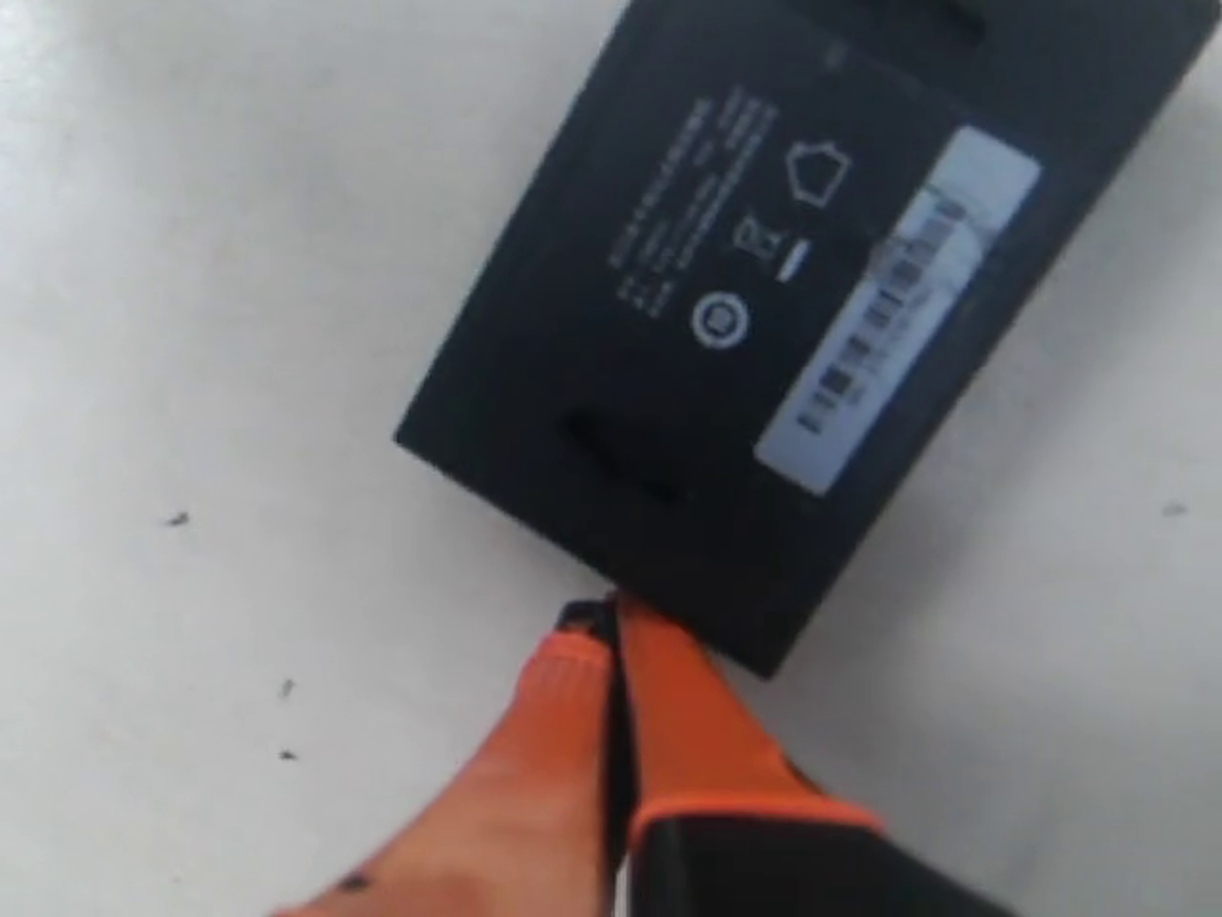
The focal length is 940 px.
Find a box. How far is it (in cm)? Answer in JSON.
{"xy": [762, 325], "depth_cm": 10.2}
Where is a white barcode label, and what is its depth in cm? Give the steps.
Position in the image: (900, 344)
Opposite edges: (783, 475), (1003, 144)
Size in the image = √((1003 - 783)² + (475 - 144)²) = 397 px
Physical size ≈ 4.1 cm
Depth = focal length × physical size / size in the image = 940 × 4.1 / 397 = 9.7 cm
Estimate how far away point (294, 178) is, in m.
0.132
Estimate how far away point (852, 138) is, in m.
0.099
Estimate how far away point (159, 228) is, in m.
0.136
